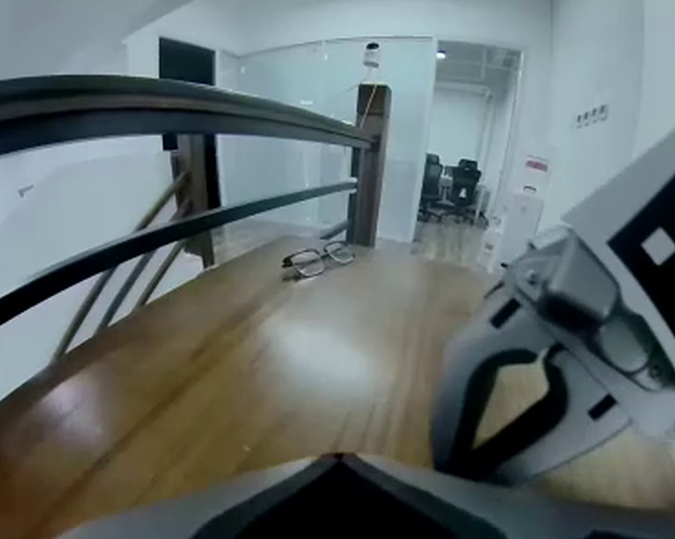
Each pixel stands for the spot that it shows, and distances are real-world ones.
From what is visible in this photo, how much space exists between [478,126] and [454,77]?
966 mm

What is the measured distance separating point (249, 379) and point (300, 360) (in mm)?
51

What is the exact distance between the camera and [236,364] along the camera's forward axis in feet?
0.750

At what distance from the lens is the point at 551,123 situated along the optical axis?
2.044m

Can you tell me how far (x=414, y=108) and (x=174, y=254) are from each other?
9.238 feet

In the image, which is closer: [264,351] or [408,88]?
[264,351]

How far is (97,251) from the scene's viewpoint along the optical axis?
31.2 centimetres

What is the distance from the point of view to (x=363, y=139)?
120.2 cm

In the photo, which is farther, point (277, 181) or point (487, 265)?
point (277, 181)

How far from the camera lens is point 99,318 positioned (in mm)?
1418

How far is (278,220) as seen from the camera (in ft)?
12.599

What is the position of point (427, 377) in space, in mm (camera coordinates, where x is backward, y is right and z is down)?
(-236, 84, 98)

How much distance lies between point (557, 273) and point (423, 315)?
0.243 m

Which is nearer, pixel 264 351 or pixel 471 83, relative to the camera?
pixel 264 351

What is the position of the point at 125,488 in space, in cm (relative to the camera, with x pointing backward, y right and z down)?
(-10.9, -13.2, 12.9)

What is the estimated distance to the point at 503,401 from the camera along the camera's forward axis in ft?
0.695

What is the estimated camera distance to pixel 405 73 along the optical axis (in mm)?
2781

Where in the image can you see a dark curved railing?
(107,95)
